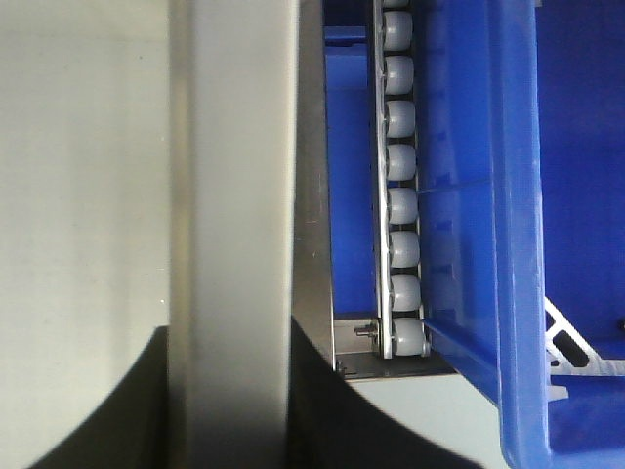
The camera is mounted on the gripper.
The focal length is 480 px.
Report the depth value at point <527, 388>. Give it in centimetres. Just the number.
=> 20.1
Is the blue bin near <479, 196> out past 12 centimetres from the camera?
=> yes
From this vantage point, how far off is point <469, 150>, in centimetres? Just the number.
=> 27.6
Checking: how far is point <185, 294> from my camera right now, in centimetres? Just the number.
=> 7.2
